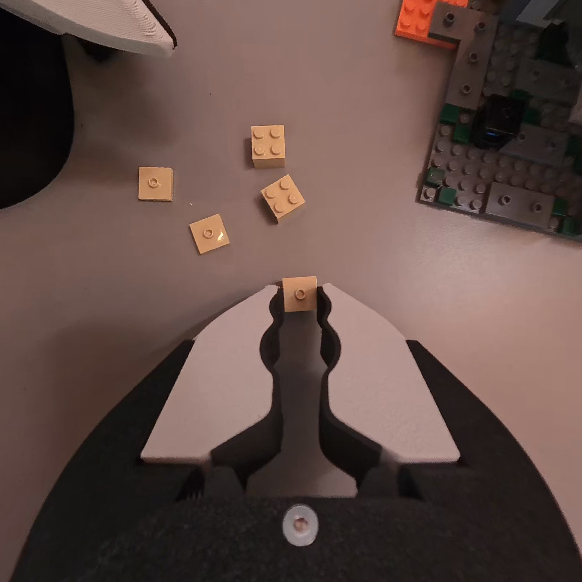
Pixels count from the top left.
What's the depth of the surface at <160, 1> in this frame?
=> 6.7 in
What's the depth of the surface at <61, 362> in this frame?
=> 6.3 in
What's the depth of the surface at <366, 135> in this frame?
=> 6.4 in
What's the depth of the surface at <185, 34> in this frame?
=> 6.6 in
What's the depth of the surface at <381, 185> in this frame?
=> 6.4 in
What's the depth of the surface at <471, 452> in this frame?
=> 2.4 in
